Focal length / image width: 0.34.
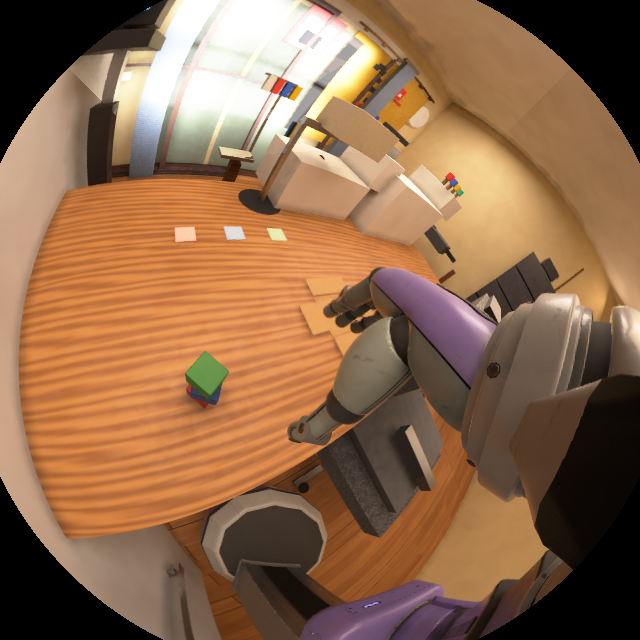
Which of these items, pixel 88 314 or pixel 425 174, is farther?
pixel 425 174

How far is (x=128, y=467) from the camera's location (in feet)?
0.638

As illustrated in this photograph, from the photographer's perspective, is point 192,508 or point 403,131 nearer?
point 192,508

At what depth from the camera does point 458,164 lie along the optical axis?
2.010 meters

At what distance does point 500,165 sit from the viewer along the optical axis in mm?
1568

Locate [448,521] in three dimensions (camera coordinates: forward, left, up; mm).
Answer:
(1266, -1381, -2166)

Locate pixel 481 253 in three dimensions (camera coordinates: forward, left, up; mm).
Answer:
(2167, -2119, 872)

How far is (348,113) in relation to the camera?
408 millimetres

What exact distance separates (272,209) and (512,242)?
2867 mm

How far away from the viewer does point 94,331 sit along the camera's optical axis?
253 millimetres

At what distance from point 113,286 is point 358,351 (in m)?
0.522

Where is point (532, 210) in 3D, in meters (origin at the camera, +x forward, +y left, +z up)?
(1.460, -2.634, 1.357)

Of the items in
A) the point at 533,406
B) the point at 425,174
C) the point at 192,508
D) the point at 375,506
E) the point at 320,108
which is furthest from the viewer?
the point at 320,108

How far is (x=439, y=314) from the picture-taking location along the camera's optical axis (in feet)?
0.216

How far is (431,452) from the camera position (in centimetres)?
74.7

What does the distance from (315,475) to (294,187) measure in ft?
4.746

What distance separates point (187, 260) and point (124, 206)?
322mm

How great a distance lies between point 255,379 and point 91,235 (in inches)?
23.12

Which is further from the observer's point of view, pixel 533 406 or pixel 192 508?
pixel 192 508

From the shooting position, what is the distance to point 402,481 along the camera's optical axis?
600mm

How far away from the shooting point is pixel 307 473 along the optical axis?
997 millimetres

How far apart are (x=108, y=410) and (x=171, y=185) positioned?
703mm

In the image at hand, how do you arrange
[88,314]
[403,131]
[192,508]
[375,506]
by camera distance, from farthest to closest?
[403,131]
[375,506]
[88,314]
[192,508]
